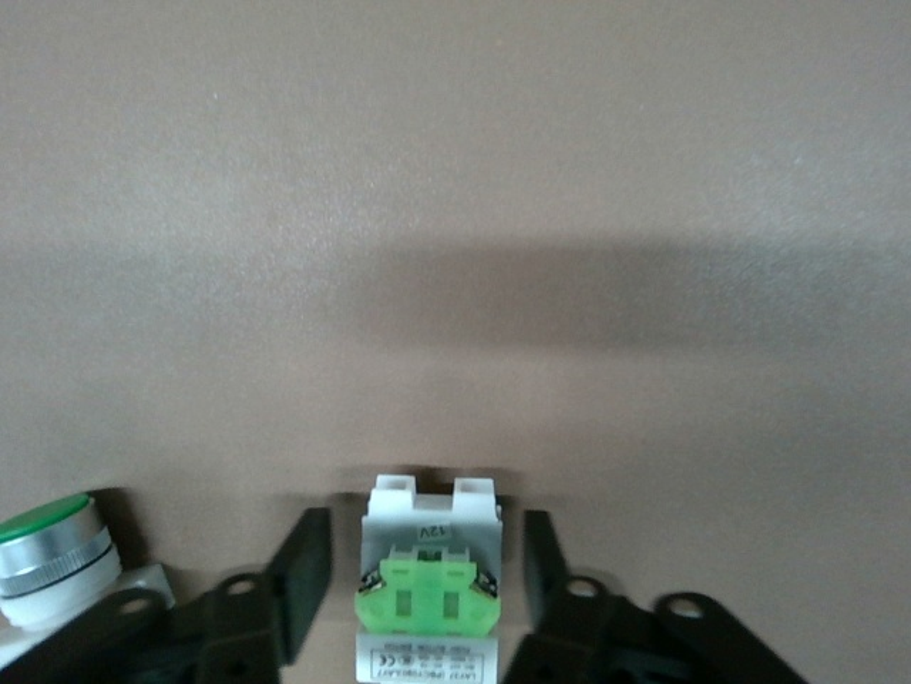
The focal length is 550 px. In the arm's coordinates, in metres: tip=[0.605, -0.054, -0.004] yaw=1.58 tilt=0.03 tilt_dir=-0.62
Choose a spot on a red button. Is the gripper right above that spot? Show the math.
Red button: pixel (429, 599)
Going straight down, the gripper lands at: (425, 557)
Gap right in the picture ≈ 0.004 m
Gap up in the picture ≈ 0.004 m
Picture right, in the arm's axes = (cos(yaw), sin(yaw)) = (cos(1.58), sin(1.58)) = (-0.009, 1.000)
Picture up, in the arm's axes = (-sin(yaw), cos(yaw)) = (-1.000, -0.009)
Move = gap right × picture right + gap up × picture up = 0.004 × (-0.009, 1.000) + 0.004 × (-1.000, -0.009) = (-0.004, 0.004) m
New position = tip + move = (0.605, -0.054) + (-0.004, 0.004) = (0.601, -0.050) m
Length of the move = √((-0.004)² + 0.004²) = 0.006 m
Lined up (within 0.02 m)? 0.006 < 0.02, so yes
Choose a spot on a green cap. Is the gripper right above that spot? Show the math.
Green cap: pixel (47, 552)
Going straight down, the gripper lands at: (425, 557)
Gap right in the picture ≈ -0.096 m
Gap up in the picture ≈ 0.013 m
Picture right, in the arm's axes = (cos(yaw), sin(yaw)) = (cos(1.58), sin(1.58)) = (-0.009, 1.000)
Picture up, in the arm's axes = (-sin(yaw), cos(yaw)) = (-1.000, -0.009)
Move = gap right × picture right + gap up × picture up = -0.096 × (-0.009, 1.000) + 0.013 × (-1.000, -0.009) = (-0.012, -0.096) m
New position = tip + move = (0.605, -0.054) + (-0.012, -0.096) = (0.593, -0.150) m
Length of the move = √((-0.012)² + (-0.096)²) = 0.097 m
Lined up (within 0.02 m)? 0.097 ≥ 0.02, so no
